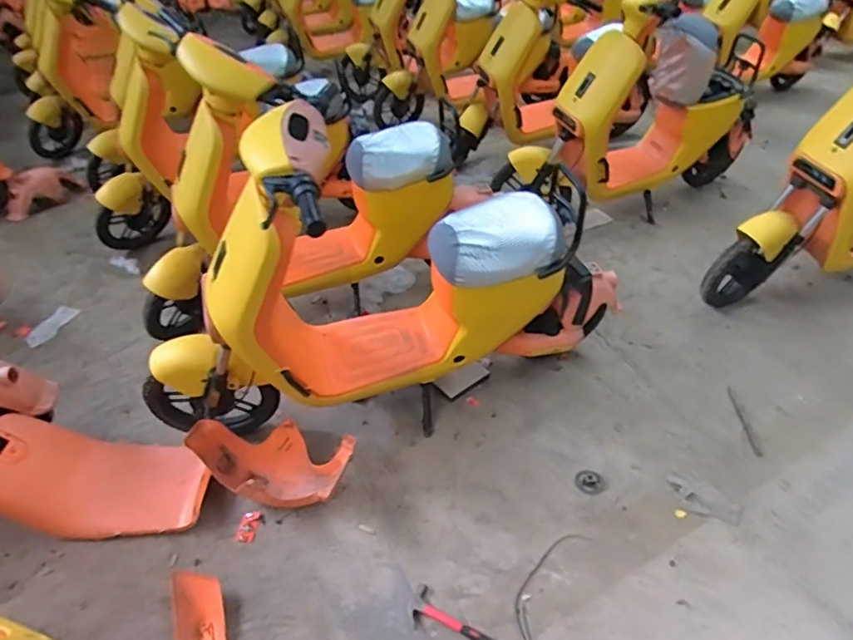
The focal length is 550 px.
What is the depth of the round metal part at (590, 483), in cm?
159.2
